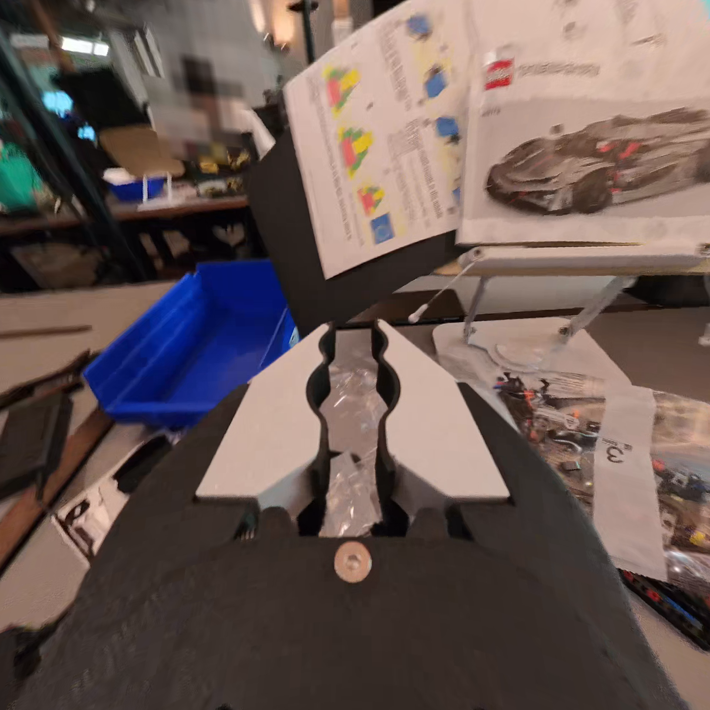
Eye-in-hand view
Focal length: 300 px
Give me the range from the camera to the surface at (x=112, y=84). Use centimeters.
about 126.2 cm
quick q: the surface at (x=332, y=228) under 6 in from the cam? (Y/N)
N
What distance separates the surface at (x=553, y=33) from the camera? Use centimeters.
about 31.1 cm
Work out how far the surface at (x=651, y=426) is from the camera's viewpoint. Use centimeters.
about 29.7 cm
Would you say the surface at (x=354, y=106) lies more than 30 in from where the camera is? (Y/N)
N
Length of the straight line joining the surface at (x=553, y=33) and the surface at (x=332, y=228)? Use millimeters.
about 301 mm
